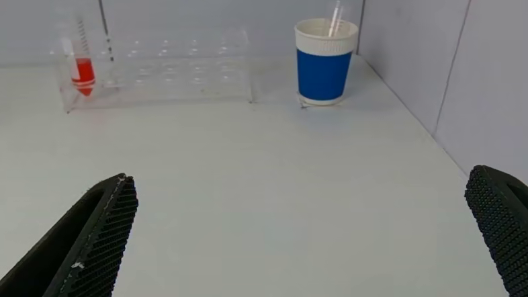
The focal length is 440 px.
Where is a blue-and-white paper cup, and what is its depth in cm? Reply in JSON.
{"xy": [326, 50], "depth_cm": 50.8}
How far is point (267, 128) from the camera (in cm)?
51.4
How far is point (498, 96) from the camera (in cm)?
37.7
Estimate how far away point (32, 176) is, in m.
0.431
